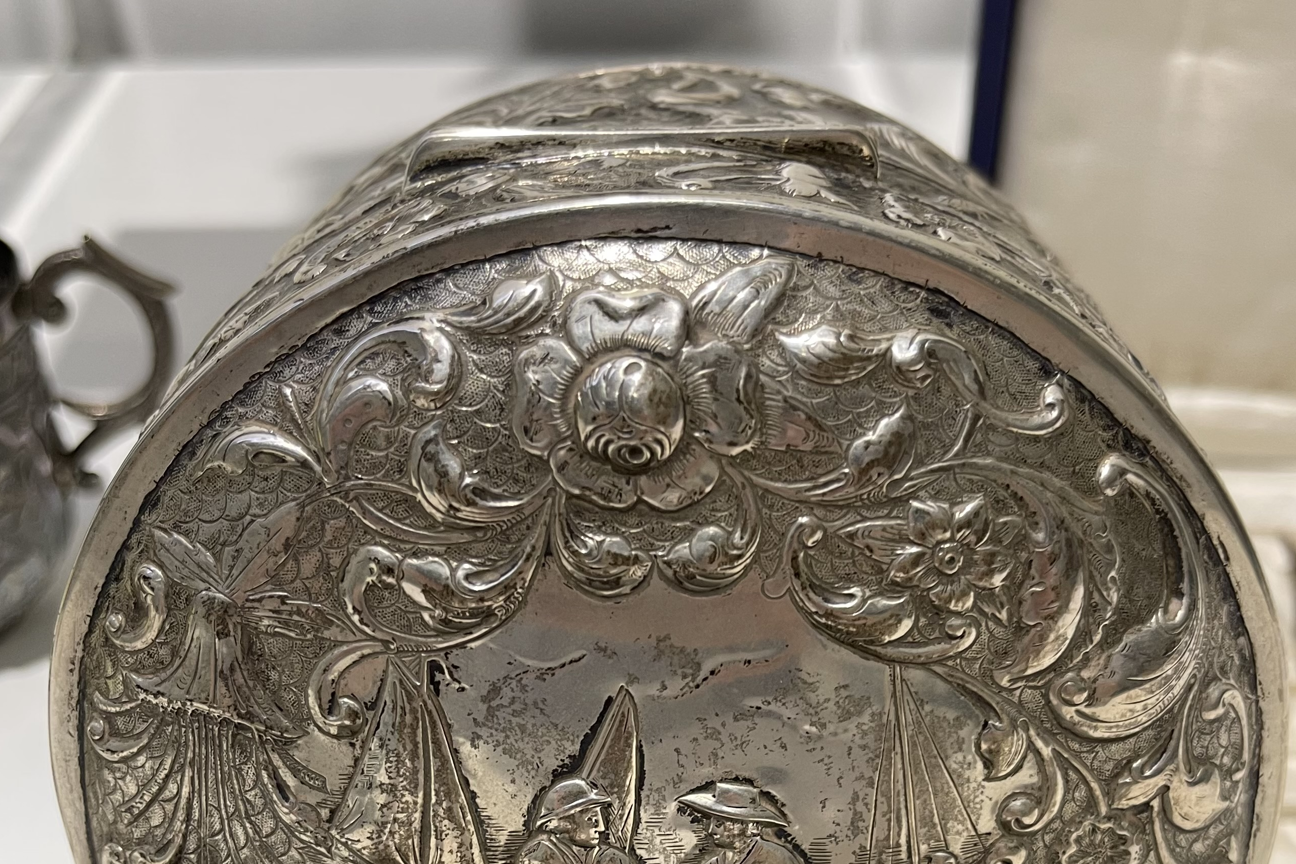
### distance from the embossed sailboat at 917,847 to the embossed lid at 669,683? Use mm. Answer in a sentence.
From the embossed sailboat at 917,847 to the embossed lid at 669,683 it is 36 millimeters.

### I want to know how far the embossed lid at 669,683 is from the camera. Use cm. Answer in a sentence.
Looking through the camera, the embossed lid at 669,683 is about 25.8 centimeters away.

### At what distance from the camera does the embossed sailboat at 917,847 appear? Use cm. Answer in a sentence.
From where the picture was taken, the embossed sailboat at 917,847 is about 26.7 centimeters away.

